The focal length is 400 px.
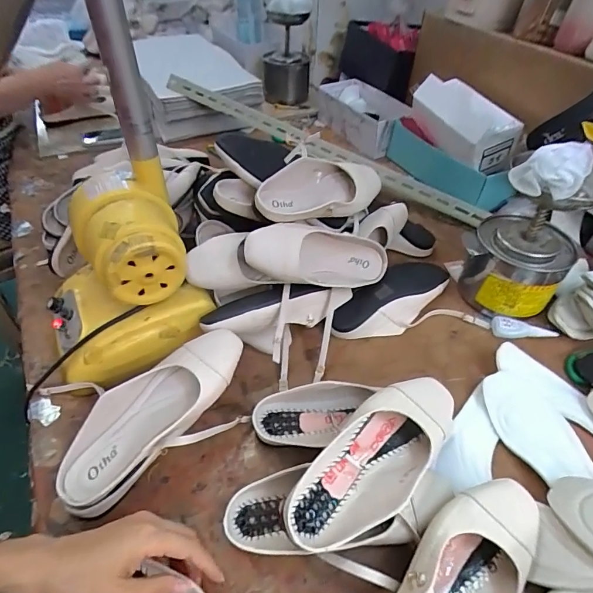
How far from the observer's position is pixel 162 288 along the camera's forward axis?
1.616 feet

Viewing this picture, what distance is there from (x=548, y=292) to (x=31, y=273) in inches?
32.24

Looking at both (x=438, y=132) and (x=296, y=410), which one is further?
(x=438, y=132)

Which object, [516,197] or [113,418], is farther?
[516,197]

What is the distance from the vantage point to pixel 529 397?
502 mm

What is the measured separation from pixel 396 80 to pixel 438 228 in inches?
19.07

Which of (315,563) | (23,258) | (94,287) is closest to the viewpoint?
(315,563)

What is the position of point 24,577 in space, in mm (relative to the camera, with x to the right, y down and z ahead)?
(-204, 211, 298)

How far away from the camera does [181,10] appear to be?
1536mm

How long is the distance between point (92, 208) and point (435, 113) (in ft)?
2.23

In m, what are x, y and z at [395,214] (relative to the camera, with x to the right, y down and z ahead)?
(0.172, -0.142, 0.690)

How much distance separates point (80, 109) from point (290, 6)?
2.011 ft

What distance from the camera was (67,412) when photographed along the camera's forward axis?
500mm

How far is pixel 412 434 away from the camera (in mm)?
443

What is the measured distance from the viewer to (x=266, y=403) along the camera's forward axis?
0.49 meters

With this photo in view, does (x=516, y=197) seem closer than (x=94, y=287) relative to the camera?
No

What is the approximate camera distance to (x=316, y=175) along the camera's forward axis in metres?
0.60

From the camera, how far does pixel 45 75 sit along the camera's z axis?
3.353 ft

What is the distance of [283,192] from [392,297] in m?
0.23

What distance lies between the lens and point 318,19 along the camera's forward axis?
41.77 inches

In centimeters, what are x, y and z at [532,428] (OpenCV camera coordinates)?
(28.9, 16.1, 48.4)

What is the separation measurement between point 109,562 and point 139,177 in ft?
1.39

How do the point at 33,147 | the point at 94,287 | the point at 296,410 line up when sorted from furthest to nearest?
1. the point at 33,147
2. the point at 94,287
3. the point at 296,410
